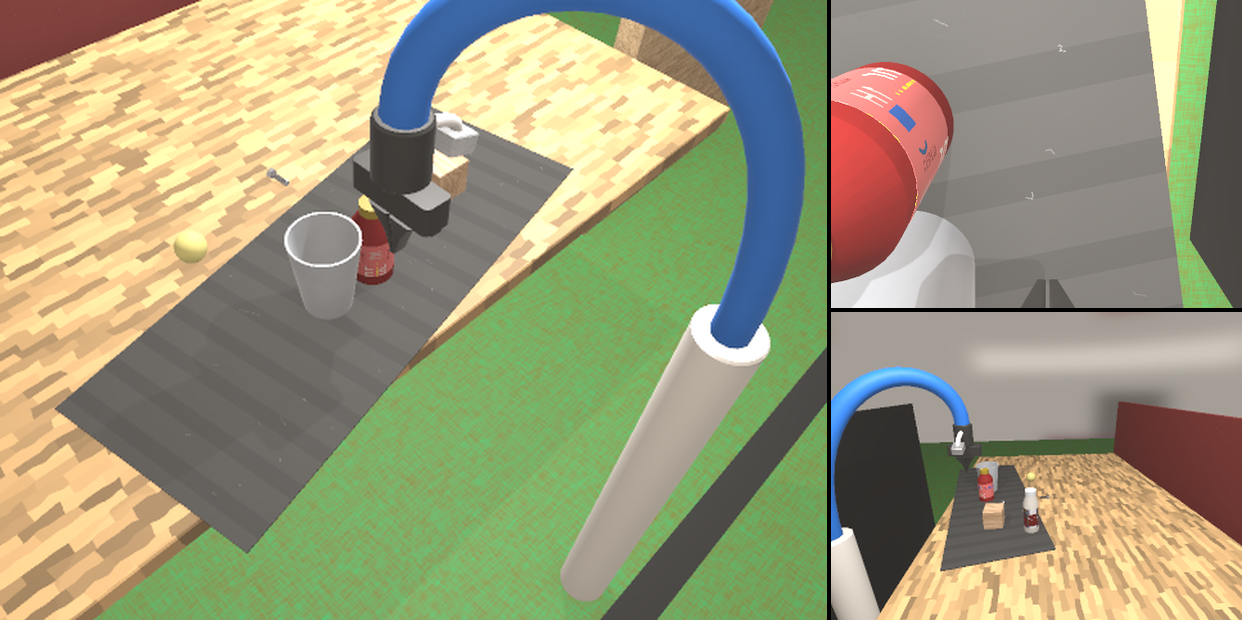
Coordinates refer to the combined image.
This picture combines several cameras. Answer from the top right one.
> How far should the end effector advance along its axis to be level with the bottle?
about 0.008 m
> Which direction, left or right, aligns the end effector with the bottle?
left
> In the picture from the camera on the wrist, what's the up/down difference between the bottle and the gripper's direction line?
0.033 m up
